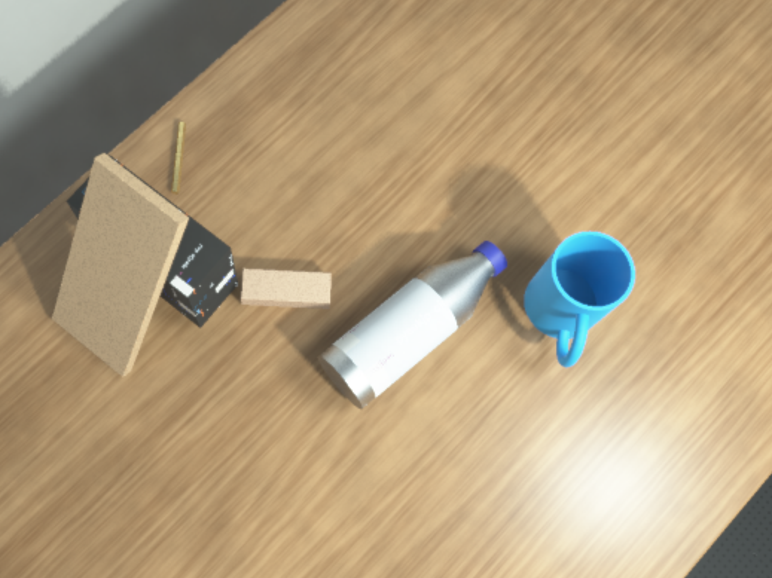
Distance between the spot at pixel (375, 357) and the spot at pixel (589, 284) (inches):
8.6
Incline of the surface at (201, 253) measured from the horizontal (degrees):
0
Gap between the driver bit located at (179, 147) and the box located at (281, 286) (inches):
3.9
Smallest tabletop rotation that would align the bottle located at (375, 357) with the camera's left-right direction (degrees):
41
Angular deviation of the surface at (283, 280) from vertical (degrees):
90
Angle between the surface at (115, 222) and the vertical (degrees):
33
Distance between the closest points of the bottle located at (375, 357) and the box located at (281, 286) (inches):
1.3
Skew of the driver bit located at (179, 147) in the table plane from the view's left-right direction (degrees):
88
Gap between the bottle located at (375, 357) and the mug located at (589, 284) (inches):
1.0
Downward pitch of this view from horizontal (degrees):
72
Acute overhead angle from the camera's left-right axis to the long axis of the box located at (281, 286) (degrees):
1
